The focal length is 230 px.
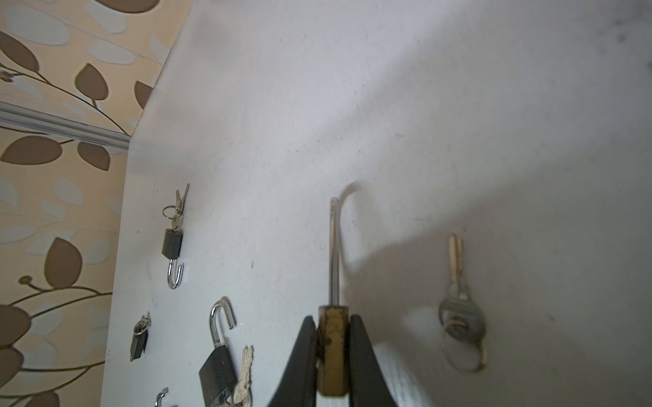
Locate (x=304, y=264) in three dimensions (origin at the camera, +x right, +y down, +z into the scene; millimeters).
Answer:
(-18, 37, 135)

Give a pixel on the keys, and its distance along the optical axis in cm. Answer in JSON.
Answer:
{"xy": [460, 314], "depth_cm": 8.1}

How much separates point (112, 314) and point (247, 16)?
61.7cm

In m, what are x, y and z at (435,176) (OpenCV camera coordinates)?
(0.041, -0.008, 0.094)

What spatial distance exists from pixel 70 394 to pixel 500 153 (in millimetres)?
836

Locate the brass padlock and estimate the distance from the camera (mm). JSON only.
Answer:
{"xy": [333, 352], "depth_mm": 77}

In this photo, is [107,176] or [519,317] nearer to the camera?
[519,317]

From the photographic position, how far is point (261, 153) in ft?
0.601

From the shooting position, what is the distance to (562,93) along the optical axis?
0.072m

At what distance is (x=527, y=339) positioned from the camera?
7.0 centimetres

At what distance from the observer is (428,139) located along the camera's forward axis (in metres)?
0.098

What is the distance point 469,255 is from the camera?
0.083 meters

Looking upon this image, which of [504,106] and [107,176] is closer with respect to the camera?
[504,106]

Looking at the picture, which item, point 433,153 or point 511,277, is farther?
point 433,153

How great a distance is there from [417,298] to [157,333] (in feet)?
1.133

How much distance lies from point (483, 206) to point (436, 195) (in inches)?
0.65

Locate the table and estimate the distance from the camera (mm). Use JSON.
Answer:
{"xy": [458, 105], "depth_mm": 92}

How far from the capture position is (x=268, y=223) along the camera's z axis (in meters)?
0.164

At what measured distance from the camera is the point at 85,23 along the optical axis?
421mm

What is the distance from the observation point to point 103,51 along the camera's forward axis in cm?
46.7
